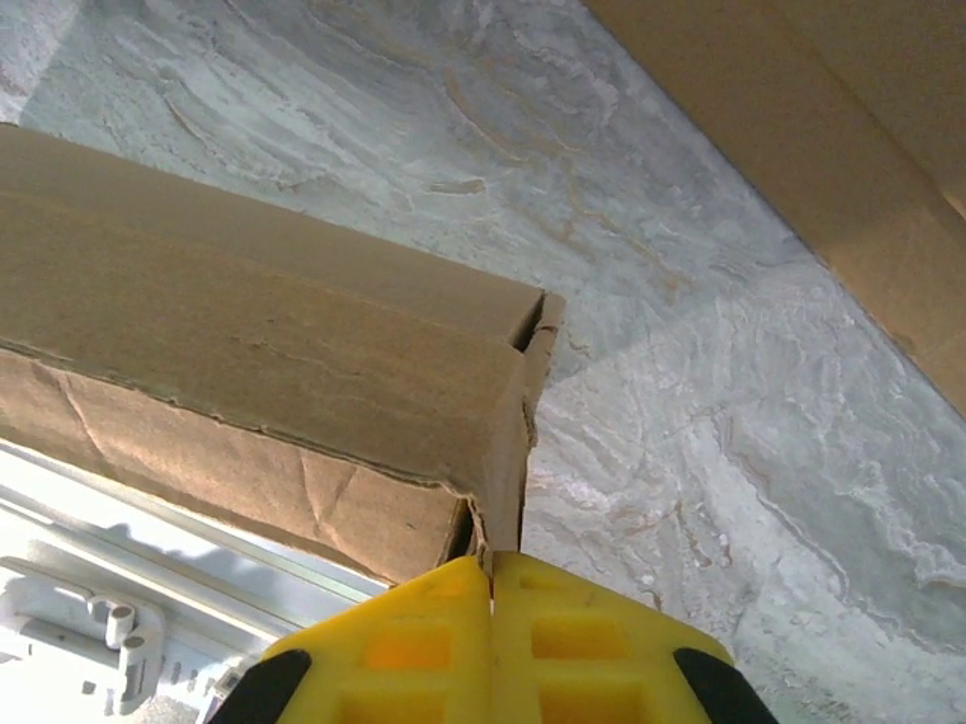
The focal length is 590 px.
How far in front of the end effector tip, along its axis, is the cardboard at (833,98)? approximately 0.186 meters
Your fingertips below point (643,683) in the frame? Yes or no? no
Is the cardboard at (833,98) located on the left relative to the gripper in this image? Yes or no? no
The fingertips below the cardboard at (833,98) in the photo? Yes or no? yes
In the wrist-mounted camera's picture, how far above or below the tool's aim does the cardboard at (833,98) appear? 0.068 meters up
